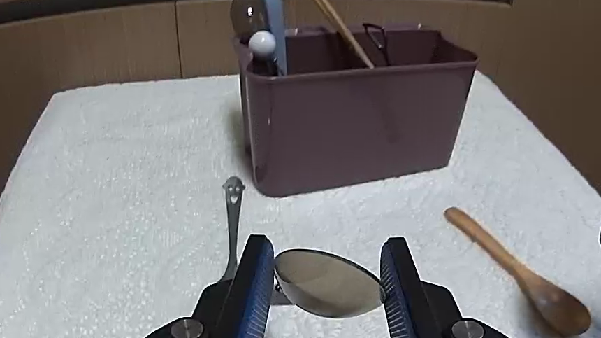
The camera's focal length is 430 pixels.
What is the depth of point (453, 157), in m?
0.389
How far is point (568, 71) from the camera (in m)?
0.618
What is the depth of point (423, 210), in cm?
32.8
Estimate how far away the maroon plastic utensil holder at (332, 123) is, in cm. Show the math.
Physical span ~ 18.0 cm
Opposite edges: (242, 120), (471, 81)
Apparent span = sqrt((471 - 242)**2 + (120 - 81)**2) = 232 px
Depth = focal length * physical span / apparent span = 430 * 18.0 / 232 = 33.4 cm
